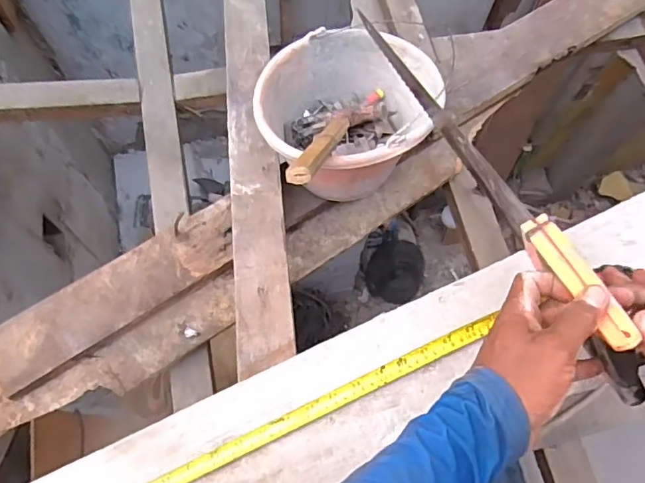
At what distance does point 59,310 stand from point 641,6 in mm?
1179

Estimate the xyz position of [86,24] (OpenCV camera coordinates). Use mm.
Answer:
(-857, -790, 1874)

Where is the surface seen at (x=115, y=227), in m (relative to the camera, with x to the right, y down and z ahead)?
(-0.985, -0.068, 2.452)

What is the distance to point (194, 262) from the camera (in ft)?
2.447

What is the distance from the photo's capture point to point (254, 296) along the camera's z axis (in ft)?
2.089

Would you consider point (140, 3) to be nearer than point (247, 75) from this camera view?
No

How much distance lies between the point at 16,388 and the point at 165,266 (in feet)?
0.783

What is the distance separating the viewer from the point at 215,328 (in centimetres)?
74.5

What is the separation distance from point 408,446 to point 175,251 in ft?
1.711

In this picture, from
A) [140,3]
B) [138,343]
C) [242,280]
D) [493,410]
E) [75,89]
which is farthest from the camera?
[140,3]

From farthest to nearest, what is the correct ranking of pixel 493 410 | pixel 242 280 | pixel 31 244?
pixel 31 244 > pixel 242 280 > pixel 493 410

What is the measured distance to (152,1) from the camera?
41.24 inches

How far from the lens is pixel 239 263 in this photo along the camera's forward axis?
2.151 feet

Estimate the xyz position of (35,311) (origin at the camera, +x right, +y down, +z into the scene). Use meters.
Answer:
(-0.390, 0.095, 0.701)

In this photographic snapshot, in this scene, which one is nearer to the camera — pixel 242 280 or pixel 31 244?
pixel 242 280

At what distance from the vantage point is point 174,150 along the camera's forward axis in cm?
86.1

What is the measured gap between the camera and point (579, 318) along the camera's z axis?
0.361m

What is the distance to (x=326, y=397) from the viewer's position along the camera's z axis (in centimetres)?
50.8

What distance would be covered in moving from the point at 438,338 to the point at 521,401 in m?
0.187

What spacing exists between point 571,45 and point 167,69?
0.747m

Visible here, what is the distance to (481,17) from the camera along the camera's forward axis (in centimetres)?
213.9

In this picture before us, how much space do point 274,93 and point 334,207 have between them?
0.693 feet

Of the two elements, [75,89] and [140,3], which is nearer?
[75,89]
